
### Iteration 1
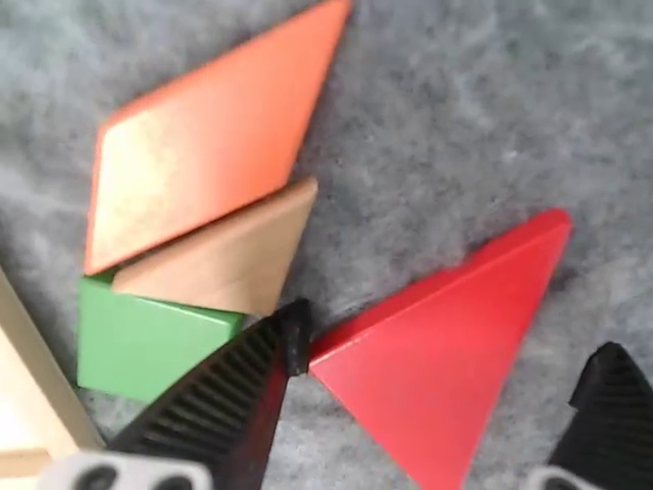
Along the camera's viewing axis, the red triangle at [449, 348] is 0.11m out.

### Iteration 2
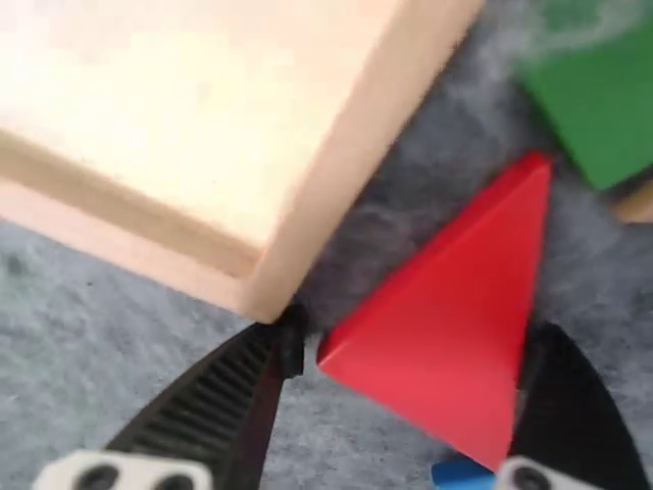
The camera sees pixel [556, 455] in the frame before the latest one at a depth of 0.08m.

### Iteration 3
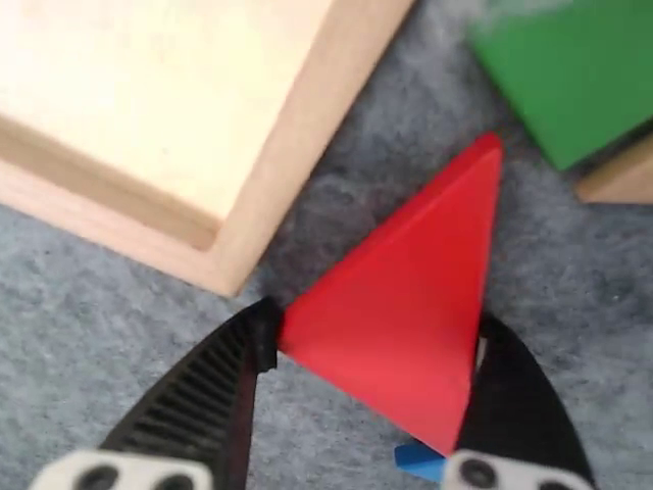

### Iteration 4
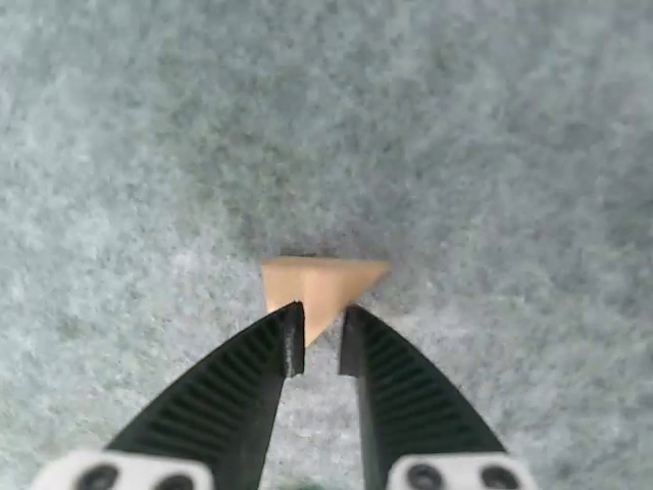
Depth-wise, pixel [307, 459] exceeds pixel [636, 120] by 0.06m.
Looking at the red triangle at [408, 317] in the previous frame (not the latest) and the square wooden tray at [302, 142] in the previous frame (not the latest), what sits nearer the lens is the square wooden tray.

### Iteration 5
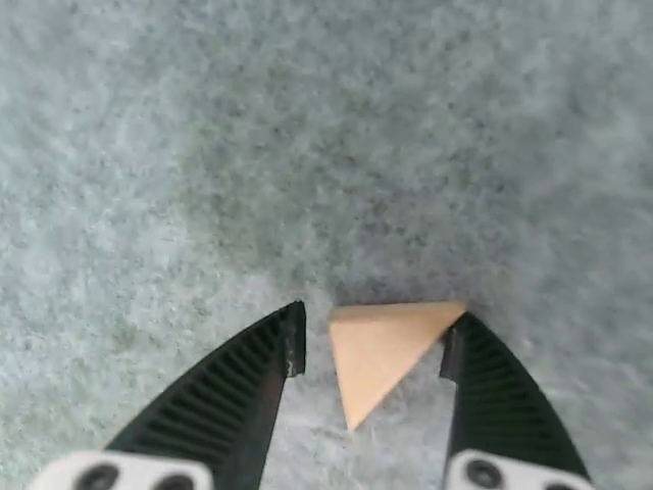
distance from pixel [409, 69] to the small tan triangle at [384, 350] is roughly 0.06m

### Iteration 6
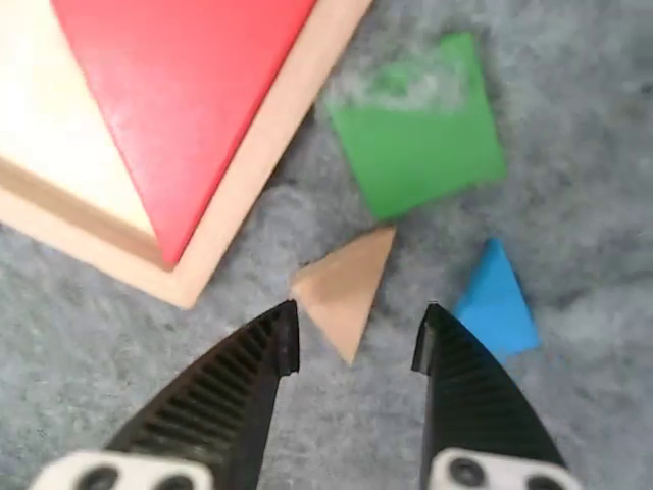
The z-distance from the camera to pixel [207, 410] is 0.09m.
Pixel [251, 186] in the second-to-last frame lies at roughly 0.12m from the camera.
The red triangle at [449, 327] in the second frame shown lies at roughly 0.10m from the camera.
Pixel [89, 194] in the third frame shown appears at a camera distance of 0.09m.
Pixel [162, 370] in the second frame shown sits 0.13m from the camera.
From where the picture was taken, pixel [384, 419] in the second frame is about 0.14m away.
